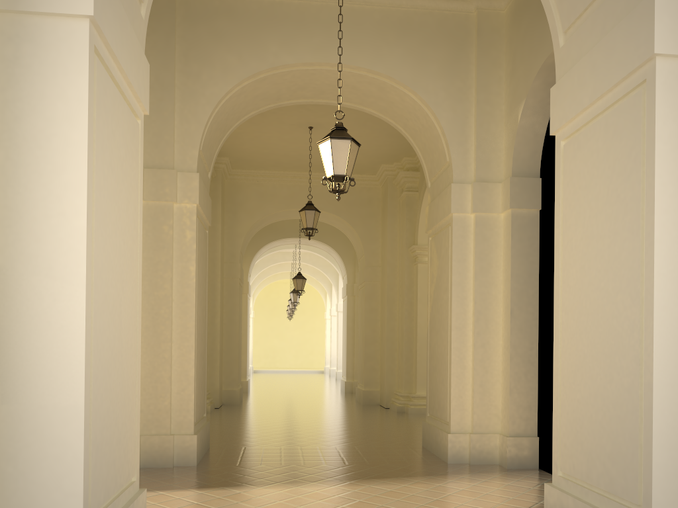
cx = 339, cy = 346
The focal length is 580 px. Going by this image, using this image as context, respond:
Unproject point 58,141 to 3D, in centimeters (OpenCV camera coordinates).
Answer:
(-166, -122, 344)

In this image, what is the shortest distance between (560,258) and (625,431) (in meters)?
1.70

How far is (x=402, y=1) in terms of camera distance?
819 centimetres

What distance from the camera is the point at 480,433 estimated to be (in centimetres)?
823

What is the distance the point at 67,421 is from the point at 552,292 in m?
6.18

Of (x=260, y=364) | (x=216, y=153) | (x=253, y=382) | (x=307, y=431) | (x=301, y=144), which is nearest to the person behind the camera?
(x=216, y=153)

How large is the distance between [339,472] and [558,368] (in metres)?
3.43

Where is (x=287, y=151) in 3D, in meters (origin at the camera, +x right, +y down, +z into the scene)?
(-1.31, -4.93, 14.64)

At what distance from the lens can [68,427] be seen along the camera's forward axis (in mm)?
3438

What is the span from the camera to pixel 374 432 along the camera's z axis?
1118cm

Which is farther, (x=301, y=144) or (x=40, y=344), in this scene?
(x=301, y=144)

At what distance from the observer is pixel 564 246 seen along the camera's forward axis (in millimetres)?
5029

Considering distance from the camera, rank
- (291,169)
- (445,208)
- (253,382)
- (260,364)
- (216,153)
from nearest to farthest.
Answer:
1. (445,208)
2. (216,153)
3. (291,169)
4. (253,382)
5. (260,364)

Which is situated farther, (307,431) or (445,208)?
(307,431)

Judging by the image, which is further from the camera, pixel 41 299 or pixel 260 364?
pixel 260 364

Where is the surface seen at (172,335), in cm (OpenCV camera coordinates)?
(-227, -16, 790)

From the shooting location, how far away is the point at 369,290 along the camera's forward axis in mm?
16772

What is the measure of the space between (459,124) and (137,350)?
5889 mm

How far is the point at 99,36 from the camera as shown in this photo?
3653mm

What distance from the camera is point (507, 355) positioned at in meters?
8.06

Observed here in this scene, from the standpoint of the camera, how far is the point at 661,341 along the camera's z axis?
3.82 metres

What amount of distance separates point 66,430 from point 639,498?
3.74 metres

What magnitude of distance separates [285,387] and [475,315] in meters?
16.0
